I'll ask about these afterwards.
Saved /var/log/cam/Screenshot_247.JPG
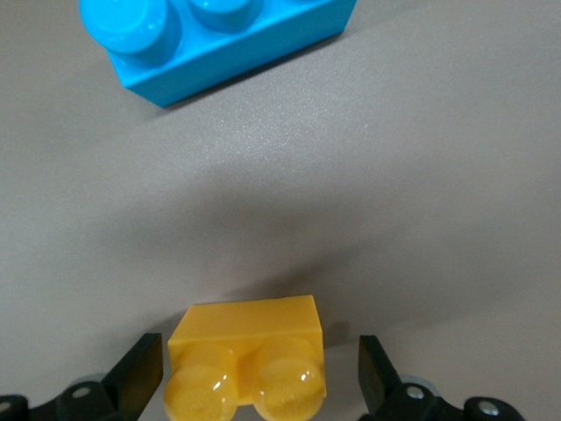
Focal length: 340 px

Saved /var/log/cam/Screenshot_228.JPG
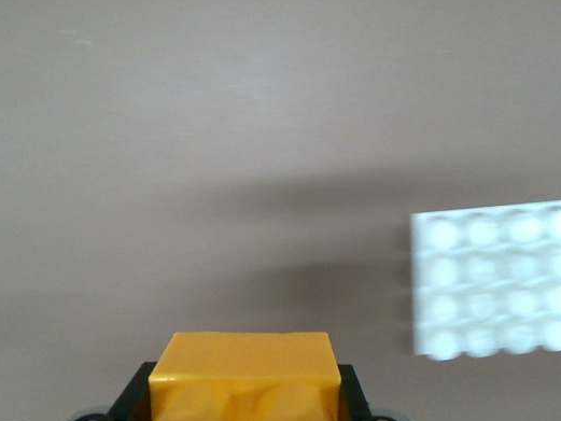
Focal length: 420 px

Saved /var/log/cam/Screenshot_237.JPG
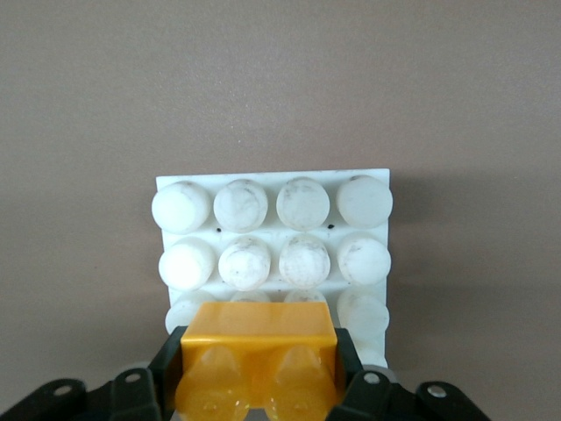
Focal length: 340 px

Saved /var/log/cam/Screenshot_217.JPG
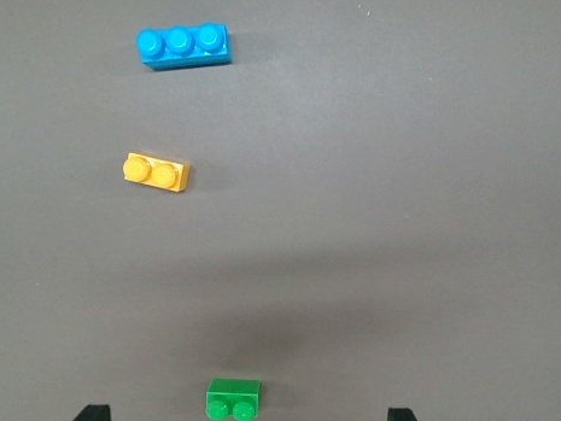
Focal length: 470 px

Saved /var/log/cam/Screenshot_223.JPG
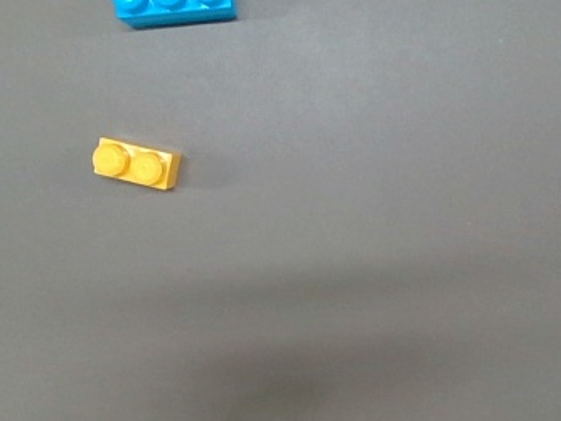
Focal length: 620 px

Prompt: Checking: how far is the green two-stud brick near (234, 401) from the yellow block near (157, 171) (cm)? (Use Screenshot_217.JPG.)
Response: 28.5 cm

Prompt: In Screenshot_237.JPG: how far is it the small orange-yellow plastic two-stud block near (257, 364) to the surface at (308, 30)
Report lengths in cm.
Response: 16.0 cm

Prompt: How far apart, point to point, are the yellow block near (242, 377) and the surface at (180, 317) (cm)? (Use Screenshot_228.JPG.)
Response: 24.4 cm

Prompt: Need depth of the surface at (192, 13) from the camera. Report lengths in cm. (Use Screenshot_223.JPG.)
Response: 52.3 cm

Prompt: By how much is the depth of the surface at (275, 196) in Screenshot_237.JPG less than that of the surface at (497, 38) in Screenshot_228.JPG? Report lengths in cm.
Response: 12.7 cm

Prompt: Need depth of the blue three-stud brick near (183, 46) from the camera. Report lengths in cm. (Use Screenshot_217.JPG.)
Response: 49.8 cm

